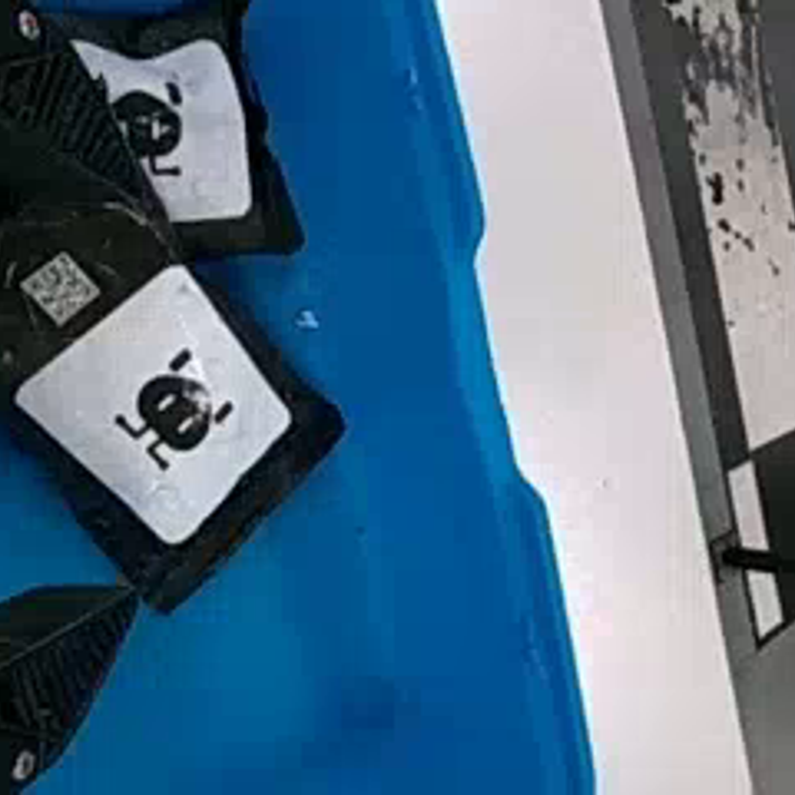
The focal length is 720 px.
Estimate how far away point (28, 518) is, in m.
0.217
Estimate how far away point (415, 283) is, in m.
0.233
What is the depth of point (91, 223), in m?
0.181
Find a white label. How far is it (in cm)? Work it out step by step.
Location: (64, 289)
Edge pixels: (42, 306), (80, 269)
Size in the image = √((80 − 42)² + (306 − 269)²) = 53 px
Actual size ≈ 1.3 cm
Depth = focal length × actual size ÷ size in the image = 720 × 1.3 ÷ 53 = 17.7 cm
